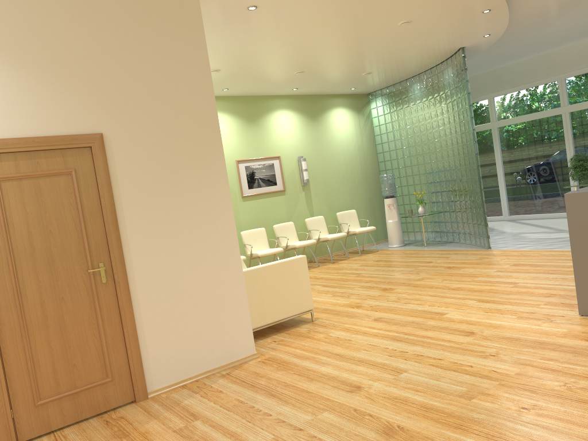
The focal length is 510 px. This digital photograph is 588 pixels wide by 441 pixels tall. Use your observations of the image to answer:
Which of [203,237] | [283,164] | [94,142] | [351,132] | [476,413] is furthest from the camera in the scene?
[351,132]

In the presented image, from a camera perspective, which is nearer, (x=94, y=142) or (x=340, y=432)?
(x=340, y=432)

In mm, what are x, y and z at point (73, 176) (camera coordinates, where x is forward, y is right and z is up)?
(3805, -1650, 328)

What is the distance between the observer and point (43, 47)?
3.72 m

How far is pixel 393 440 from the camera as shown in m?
2.84

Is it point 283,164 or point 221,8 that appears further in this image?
point 283,164

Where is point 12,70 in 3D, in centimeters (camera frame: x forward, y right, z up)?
(360, -199, 106)

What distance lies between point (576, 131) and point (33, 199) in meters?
10.5

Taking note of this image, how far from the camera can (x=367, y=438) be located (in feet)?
9.51

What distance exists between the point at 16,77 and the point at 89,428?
2553mm

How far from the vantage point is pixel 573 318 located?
441 cm

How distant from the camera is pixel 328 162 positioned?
10.6 meters

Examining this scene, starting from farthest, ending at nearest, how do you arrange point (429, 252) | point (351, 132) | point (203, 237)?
1. point (351, 132)
2. point (429, 252)
3. point (203, 237)

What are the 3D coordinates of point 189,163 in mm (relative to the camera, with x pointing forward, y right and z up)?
(4355, -896, 484)

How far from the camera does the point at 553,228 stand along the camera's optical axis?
9735 mm

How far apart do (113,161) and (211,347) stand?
1.76 meters

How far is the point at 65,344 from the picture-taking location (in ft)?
12.2

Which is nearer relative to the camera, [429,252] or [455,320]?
[455,320]

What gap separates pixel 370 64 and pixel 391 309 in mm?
4586

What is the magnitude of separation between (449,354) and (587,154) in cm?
764

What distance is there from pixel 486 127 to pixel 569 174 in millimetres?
2601

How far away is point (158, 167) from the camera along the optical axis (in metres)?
4.19

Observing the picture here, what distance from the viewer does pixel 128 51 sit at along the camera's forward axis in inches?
161
